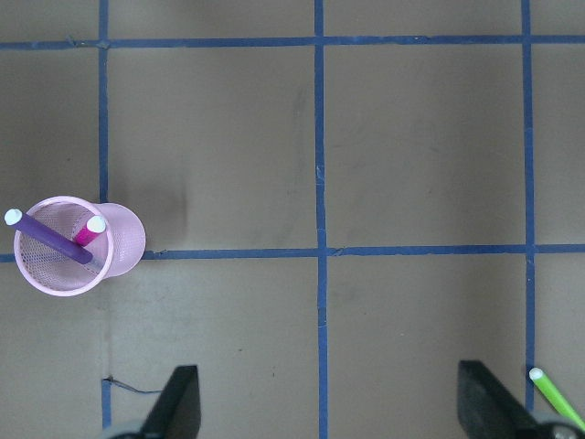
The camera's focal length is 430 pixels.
<question>How much should the hand move in the plane perpendicular to the gripper's axis to point right at the pink pen (millimeters)?</question>
<answer>183 mm left, 28 mm up.</answer>
<question>How far away from the viewer does the pink pen sit (millimeters)?</question>
<answer>364 mm.</answer>
